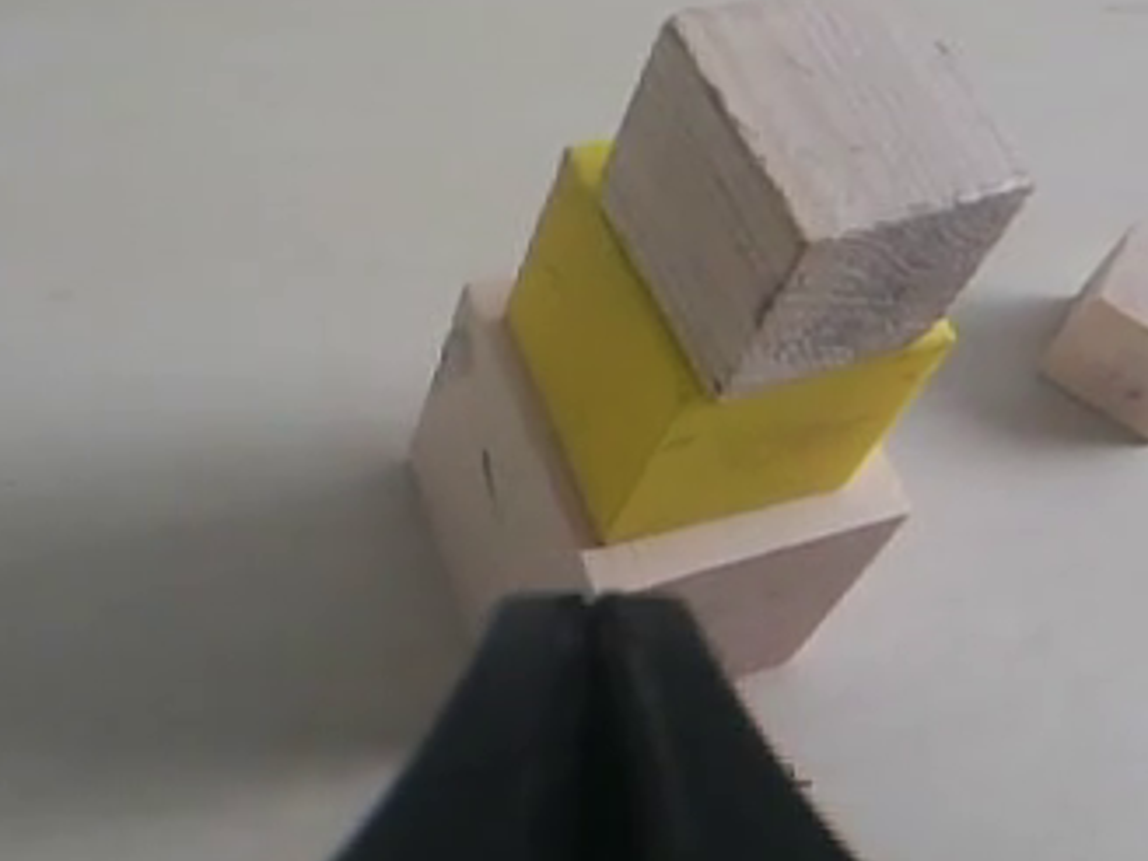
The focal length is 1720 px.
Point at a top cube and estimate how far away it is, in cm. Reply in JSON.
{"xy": [810, 183], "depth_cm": 27.7}
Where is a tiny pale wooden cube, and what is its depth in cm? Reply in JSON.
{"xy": [1142, 344], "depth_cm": 49.0}
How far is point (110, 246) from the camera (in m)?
0.46
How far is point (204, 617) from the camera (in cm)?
40.5
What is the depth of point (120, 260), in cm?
46.1
